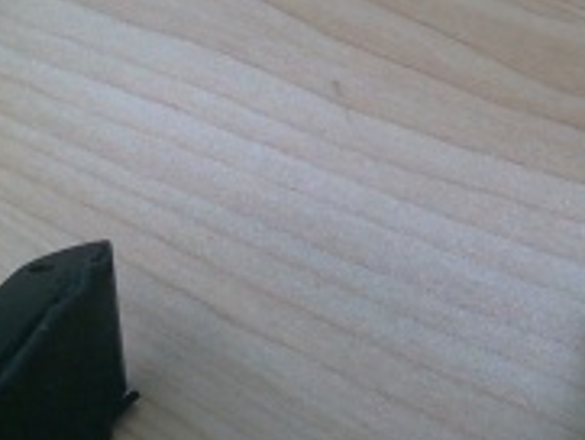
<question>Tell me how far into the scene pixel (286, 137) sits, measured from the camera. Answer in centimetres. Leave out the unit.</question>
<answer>12.6</answer>
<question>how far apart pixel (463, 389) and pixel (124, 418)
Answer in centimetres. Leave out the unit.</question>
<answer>5.0</answer>
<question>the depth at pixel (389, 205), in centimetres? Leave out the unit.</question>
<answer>11.9</answer>
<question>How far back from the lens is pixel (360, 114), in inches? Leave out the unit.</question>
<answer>5.0</answer>
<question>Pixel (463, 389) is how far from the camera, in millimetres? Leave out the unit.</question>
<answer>103</answer>
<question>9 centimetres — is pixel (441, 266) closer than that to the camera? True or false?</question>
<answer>False.</answer>
